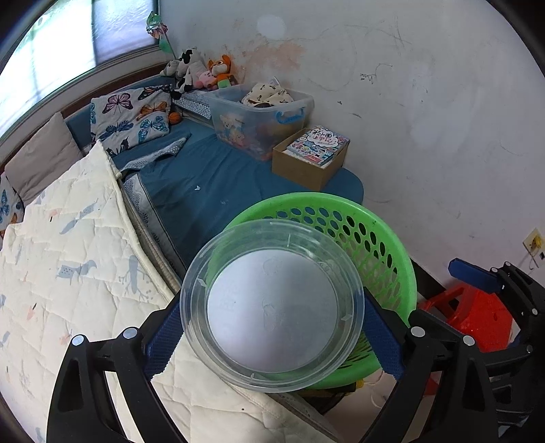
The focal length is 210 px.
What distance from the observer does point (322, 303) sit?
104mm

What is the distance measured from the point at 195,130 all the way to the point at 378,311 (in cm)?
125.8

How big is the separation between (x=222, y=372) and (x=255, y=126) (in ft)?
2.587

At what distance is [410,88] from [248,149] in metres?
0.682

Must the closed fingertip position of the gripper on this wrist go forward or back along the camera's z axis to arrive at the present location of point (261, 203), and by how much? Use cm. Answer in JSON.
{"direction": "forward", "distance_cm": 17.1}

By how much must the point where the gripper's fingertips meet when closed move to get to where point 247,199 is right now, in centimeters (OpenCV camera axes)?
(-8.2, -14.0, 55.6)

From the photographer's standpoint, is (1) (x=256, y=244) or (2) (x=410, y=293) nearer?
(1) (x=256, y=244)

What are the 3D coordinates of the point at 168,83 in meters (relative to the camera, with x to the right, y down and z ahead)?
(-0.739, -1.056, 1.079)

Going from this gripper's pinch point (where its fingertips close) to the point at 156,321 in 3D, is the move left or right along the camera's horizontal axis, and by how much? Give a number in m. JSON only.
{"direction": "left", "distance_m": 0.050}

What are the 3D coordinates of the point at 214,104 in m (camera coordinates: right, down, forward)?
(-0.256, -0.567, 0.787)

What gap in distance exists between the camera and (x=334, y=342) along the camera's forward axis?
9.4 cm

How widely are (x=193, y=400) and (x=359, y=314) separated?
146 millimetres

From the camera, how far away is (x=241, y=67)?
0.903 m

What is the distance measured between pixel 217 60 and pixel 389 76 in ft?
3.373

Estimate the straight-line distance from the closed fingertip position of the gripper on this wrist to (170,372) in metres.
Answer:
0.120

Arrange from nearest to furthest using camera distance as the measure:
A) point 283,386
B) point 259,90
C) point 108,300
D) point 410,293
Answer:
point 283,386 < point 108,300 < point 410,293 < point 259,90

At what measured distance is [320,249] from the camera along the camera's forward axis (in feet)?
0.384

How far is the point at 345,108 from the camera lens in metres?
0.682

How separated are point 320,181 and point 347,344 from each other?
65.3cm

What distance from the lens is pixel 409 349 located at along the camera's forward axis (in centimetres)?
5.8

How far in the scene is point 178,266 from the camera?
0.544m

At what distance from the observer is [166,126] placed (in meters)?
1.063

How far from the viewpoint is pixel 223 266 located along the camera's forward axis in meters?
0.115

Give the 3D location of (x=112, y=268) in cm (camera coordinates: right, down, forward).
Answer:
(-18.3, 4.2, 18.7)

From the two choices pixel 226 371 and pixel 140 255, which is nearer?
pixel 226 371

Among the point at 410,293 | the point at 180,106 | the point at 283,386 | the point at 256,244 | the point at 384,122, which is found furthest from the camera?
the point at 180,106

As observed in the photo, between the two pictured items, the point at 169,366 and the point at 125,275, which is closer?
the point at 169,366
